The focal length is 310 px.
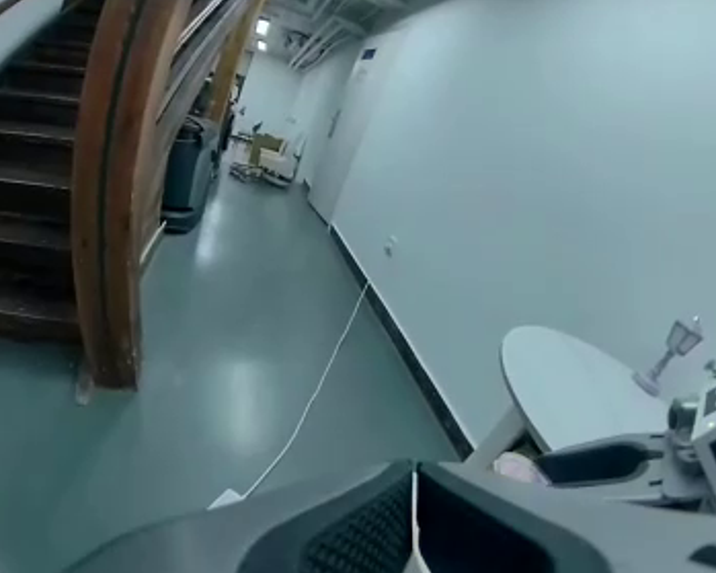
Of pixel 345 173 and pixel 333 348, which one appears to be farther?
pixel 345 173

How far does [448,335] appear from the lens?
4.382 ft

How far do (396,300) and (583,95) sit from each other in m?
1.340

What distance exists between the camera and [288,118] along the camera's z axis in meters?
4.319

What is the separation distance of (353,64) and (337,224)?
6.985ft

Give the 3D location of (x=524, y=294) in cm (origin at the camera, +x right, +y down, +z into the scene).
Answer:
(58.6, 2.4, 99.9)

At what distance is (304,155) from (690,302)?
471.5 cm

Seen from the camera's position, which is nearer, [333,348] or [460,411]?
[460,411]

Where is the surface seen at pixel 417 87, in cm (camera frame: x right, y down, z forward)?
(36.8, -139.0, 194.2)

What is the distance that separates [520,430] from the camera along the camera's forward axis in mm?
427

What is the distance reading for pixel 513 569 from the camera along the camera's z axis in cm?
5.1

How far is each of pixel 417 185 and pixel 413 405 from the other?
120.9cm

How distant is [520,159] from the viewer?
3.583 ft

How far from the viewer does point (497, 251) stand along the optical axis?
1.146 meters

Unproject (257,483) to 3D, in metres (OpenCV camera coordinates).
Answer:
(-0.318, 0.577, 0.823)

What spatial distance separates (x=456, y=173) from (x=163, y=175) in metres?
1.554

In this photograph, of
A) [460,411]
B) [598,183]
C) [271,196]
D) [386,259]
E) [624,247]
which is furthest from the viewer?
[271,196]

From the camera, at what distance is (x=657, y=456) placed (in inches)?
5.46

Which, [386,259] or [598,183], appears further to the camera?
[386,259]

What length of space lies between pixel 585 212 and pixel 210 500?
141.6 centimetres

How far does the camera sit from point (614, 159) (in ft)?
2.415

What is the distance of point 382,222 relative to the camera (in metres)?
2.056

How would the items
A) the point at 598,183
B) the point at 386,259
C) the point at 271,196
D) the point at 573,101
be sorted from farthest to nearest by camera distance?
1. the point at 271,196
2. the point at 386,259
3. the point at 573,101
4. the point at 598,183
